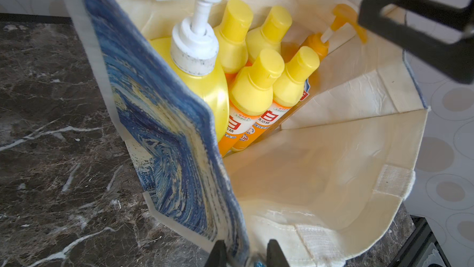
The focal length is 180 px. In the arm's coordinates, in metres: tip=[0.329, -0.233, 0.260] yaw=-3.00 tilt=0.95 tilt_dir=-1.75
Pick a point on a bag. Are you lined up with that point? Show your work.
Bag: at (229, 203)
Going straight down, the gripper lands at: (245, 249)
Offset right in the image ≈ -0.014 m
Offset up in the image ≈ 0.020 m
Image right, in the arm's axes = (cos(yaw), sin(yaw)) = (cos(-3.00), sin(-3.00)) = (-0.990, -0.141)
Image up, in the arm's axes = (-sin(yaw), cos(yaw)) = (0.141, -0.990)
Move = offset right * image right + offset up * image up = -0.014 * (-0.990, -0.141) + 0.020 * (0.141, -0.990) = (0.017, -0.018) m
Goal = tip + move = (0.329, -0.233) + (0.017, -0.018) = (0.346, -0.251) m
Length of the move = sqrt(0.017^2 + (-0.018)^2) = 0.025 m
Lined up (within 0.02 m)? 0.025 >= 0.02, so no
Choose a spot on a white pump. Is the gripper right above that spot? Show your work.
White pump: at (195, 45)
Going straight down, the gripper lands at: (245, 249)
Offset right in the image ≈ -0.040 m
Offset up in the image ≈ 0.119 m
Image right, in the arm's axes = (cos(yaw), sin(yaw)) = (cos(-3.00), sin(-3.00)) = (-0.990, -0.141)
Image up, in the arm's axes = (-sin(yaw), cos(yaw)) = (0.141, -0.990)
Move = offset right * image right + offset up * image up = -0.040 * (-0.990, -0.141) + 0.119 * (0.141, -0.990) = (0.056, -0.112) m
Goal = tip + move = (0.329, -0.233) + (0.056, -0.112) = (0.385, -0.345) m
Length of the move = sqrt(0.056^2 + (-0.112)^2) = 0.125 m
Lined up (within 0.02 m)? 0.125 >= 0.02, so no
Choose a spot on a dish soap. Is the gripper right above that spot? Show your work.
Dish soap: at (230, 31)
Going straight down, the gripper lands at: (245, 249)
Offset right in the image ≈ -0.008 m
Offset up in the image ≈ 0.176 m
Image right, in the arm's axes = (cos(yaw), sin(yaw)) = (cos(-3.00), sin(-3.00)) = (-0.990, -0.141)
Image up, in the arm's axes = (-sin(yaw), cos(yaw)) = (0.141, -0.990)
Move = offset right * image right + offset up * image up = -0.008 * (-0.990, -0.141) + 0.176 * (0.141, -0.990) = (0.033, -0.173) m
Goal = tip + move = (0.329, -0.233) + (0.033, -0.173) = (0.362, -0.406) m
Length of the move = sqrt(0.033^2 + (-0.173)^2) = 0.176 m
Lined up (within 0.02 m)? 0.176 >= 0.02, so no
